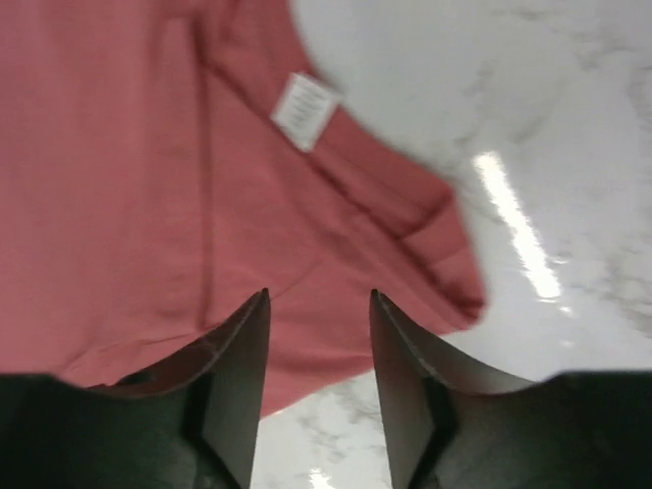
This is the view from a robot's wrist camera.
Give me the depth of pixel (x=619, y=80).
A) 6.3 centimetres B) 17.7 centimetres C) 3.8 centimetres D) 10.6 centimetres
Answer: B
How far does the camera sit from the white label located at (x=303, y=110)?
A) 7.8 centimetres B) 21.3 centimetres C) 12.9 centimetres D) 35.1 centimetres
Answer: B
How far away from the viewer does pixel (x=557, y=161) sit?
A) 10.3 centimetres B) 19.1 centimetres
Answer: B
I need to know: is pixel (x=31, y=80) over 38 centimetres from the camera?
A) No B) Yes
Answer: A
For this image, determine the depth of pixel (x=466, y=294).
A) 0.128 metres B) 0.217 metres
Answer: B
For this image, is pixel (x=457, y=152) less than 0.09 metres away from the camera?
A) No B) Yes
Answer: A
